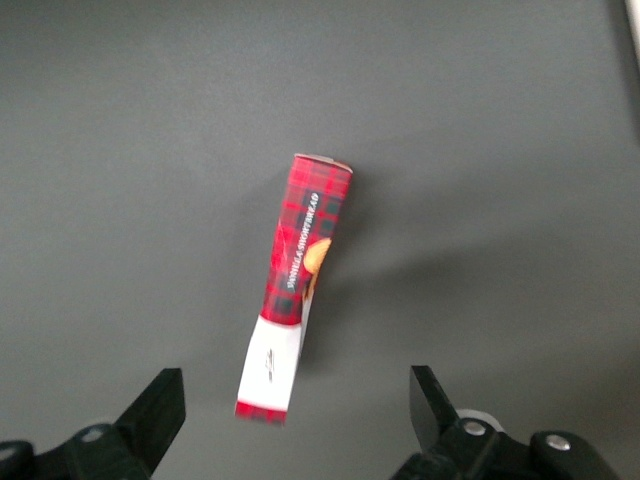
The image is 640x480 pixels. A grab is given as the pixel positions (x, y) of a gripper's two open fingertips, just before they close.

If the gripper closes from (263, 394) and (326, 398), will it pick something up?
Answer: No

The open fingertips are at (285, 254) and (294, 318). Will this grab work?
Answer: No

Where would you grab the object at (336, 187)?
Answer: [[254, 280], [322, 297]]

